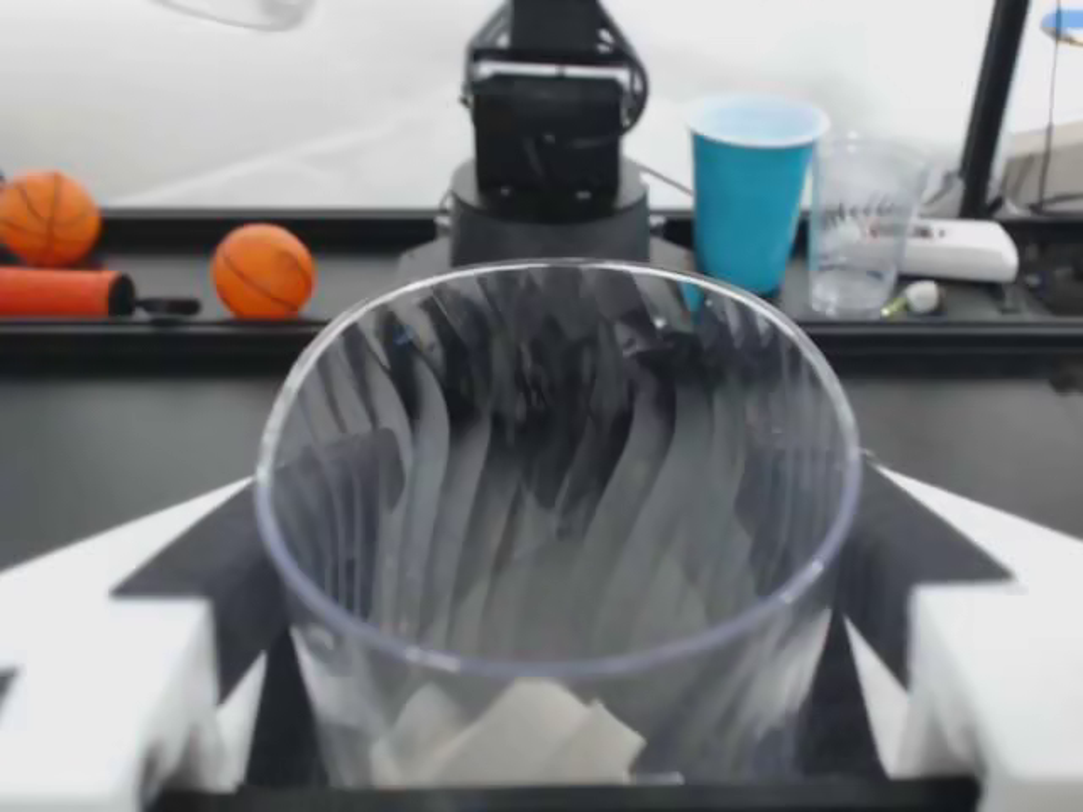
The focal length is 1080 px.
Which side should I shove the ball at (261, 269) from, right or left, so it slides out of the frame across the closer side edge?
right
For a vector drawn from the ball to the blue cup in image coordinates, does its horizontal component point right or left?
right
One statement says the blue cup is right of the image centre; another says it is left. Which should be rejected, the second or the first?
the second
